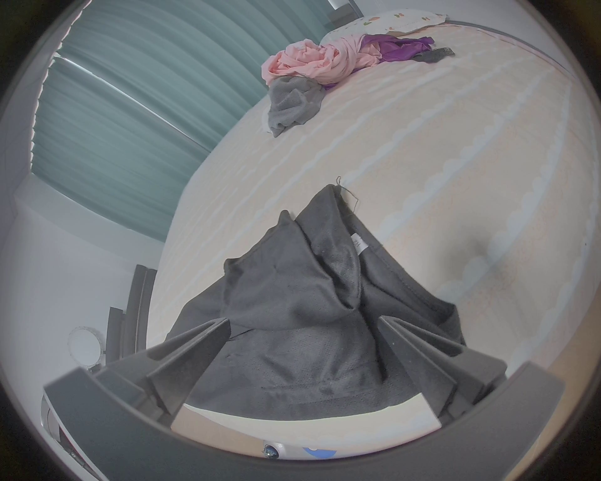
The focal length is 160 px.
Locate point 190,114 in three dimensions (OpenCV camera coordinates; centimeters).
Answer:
(-94.9, -108.6, 99.5)

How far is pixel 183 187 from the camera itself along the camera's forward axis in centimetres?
152.3

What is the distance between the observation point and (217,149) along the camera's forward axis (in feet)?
3.04

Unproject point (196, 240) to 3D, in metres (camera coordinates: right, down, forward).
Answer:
(-0.307, -0.002, 0.428)

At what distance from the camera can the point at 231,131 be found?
91.7 centimetres

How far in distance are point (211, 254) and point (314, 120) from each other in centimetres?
35.7

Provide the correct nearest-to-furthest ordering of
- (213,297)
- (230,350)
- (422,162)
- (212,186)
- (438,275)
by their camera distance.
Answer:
(438,275) → (422,162) → (230,350) → (213,297) → (212,186)

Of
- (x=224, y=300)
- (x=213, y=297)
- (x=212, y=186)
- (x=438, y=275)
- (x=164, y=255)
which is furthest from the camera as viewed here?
(x=164, y=255)

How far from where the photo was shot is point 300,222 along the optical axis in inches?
7.03

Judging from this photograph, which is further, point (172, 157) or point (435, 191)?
point (172, 157)

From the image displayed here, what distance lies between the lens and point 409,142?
0.479 feet

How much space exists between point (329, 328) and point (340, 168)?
182mm

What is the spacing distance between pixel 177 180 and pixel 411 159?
2.03m

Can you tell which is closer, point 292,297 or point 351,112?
point 292,297

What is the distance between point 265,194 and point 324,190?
0.14m

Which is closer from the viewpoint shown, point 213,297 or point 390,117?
point 390,117

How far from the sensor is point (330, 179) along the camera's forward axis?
0.647 feet

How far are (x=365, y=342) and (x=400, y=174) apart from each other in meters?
0.16

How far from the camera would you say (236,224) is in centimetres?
30.1

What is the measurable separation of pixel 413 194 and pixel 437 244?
0.173 feet

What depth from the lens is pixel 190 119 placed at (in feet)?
3.39

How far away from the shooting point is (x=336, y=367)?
102 mm

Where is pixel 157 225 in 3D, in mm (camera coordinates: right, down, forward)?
(-1965, -212, 1766)
